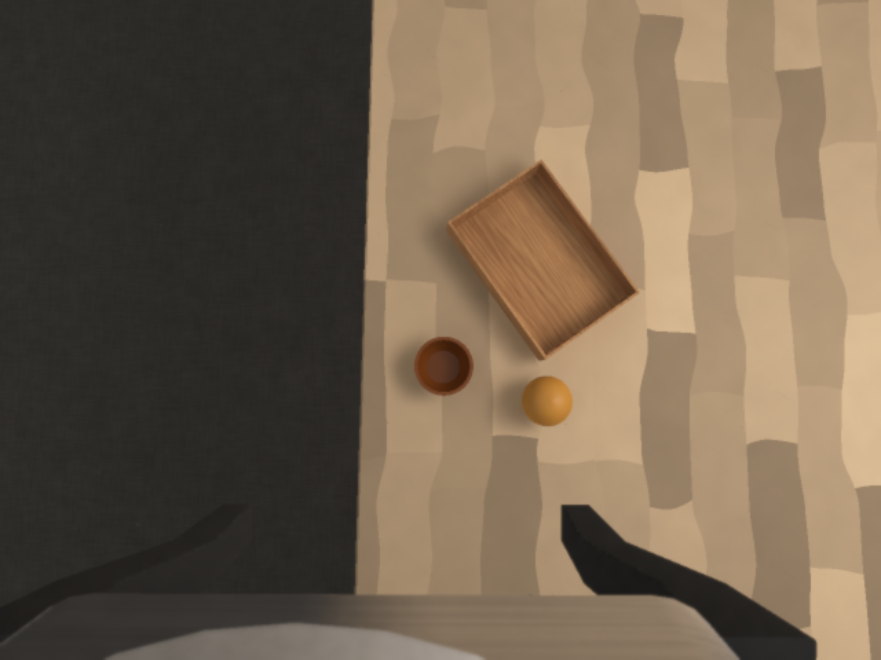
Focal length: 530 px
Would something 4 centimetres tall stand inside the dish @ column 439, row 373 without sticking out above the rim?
no
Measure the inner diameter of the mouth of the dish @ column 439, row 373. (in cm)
around 4 centimetres
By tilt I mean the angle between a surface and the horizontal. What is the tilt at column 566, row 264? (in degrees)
around 0°
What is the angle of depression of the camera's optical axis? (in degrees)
around 83°
